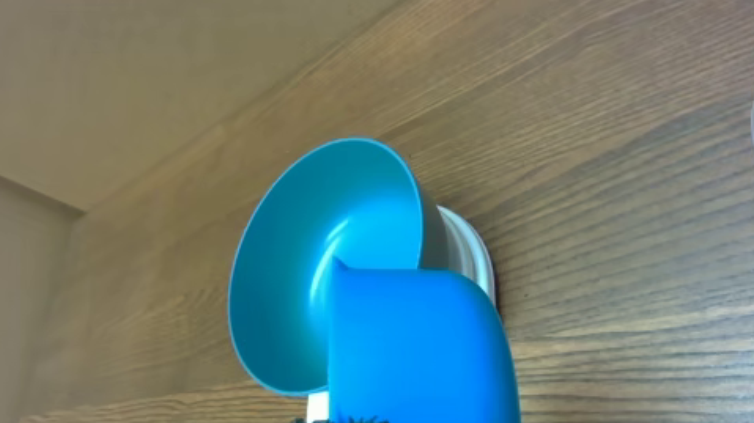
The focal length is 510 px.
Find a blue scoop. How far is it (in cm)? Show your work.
Position in the image: (419, 365)
Edge pixels: (331, 405), (518, 405)
Span in the image = 518 - 331 = 187 px
True span ≈ 4.0 cm
Distance from the camera = focal length · true span / span in the image = 510 · 4.0 / 187 = 10.9 cm
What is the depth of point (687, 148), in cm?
29.2
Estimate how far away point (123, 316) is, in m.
0.715
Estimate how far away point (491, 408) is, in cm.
10.3
